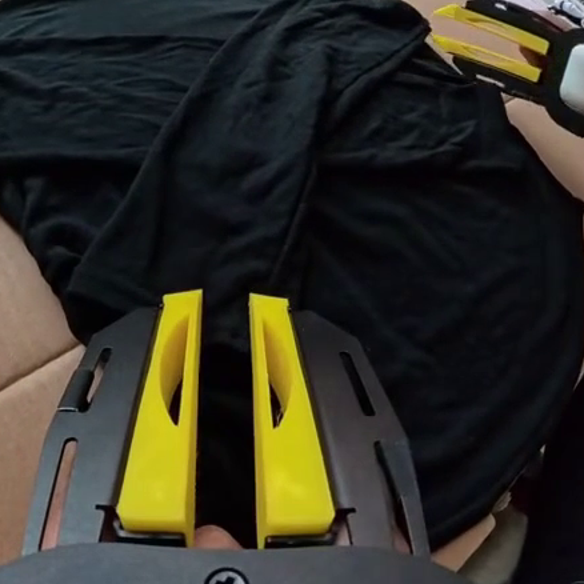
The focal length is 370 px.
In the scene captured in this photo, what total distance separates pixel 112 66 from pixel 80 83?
0.145ft

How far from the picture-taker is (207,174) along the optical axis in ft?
1.030

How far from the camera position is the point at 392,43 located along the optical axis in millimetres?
492

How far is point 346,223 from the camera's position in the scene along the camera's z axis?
13.84 inches

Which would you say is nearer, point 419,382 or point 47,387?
point 47,387

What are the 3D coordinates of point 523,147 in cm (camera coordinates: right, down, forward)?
(35.3, -21.0, 49.0)

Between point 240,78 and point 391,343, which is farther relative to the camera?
point 240,78

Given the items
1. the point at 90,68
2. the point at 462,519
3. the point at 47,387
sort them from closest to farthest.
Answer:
the point at 47,387 → the point at 462,519 → the point at 90,68

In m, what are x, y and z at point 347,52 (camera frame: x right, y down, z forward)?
(0.086, -0.318, 0.448)

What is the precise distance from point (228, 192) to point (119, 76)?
196 millimetres

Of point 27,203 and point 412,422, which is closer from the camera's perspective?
point 27,203

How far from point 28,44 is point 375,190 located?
1.450ft

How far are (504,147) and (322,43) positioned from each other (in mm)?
286

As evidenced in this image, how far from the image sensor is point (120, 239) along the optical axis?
0.268 m

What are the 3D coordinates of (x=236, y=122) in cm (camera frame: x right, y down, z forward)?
(-5.0, -16.8, 34.5)

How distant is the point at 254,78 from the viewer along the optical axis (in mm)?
375

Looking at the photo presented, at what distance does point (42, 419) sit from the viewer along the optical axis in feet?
0.700

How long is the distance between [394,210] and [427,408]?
0.194 metres

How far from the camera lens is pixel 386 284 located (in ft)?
1.139

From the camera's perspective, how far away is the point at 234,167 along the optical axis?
0.325m

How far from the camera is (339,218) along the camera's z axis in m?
0.350

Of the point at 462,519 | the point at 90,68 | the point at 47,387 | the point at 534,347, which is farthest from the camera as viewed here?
the point at 534,347

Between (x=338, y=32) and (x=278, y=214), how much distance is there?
34.7 cm
